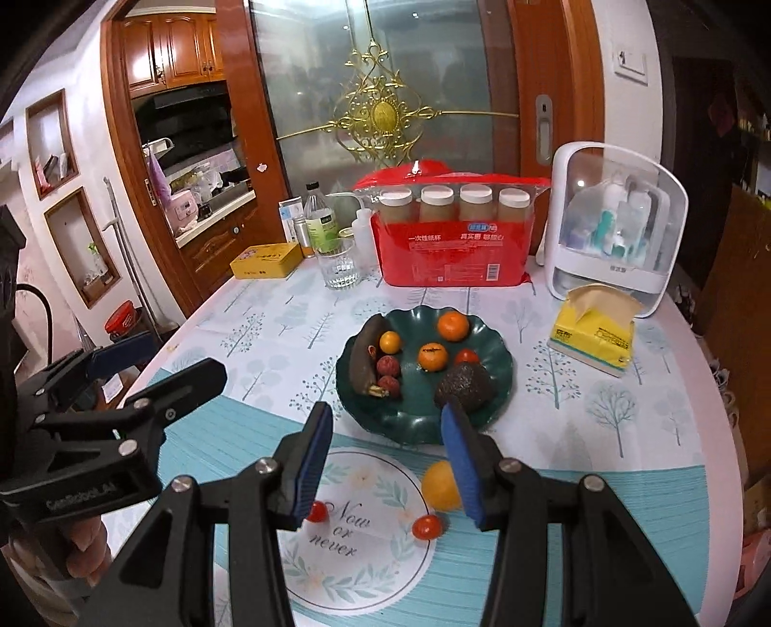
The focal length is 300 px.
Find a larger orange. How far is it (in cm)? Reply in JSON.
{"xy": [453, 325], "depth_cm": 42.3}
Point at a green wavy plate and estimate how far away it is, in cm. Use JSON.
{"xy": [410, 418], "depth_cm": 35.5}
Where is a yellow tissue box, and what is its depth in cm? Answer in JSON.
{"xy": [592, 329], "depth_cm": 35.0}
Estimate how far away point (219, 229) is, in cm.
140.0
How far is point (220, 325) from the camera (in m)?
0.569
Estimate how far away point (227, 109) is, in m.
1.595
